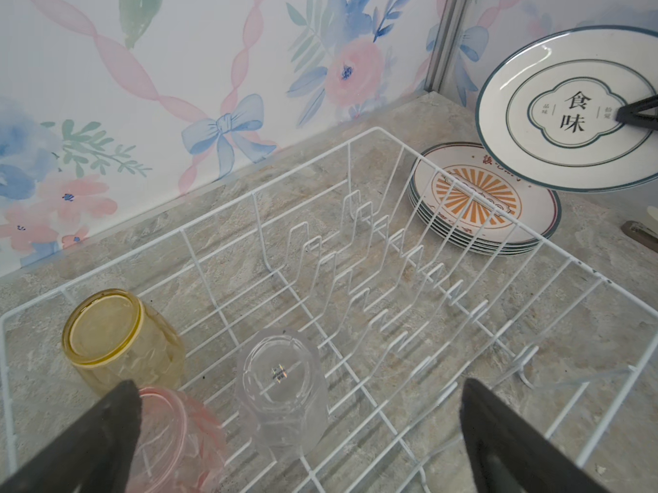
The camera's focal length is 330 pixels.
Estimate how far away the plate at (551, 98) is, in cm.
37.6
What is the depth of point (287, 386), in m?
0.241
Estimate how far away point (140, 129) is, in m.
0.451
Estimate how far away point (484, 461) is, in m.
0.082
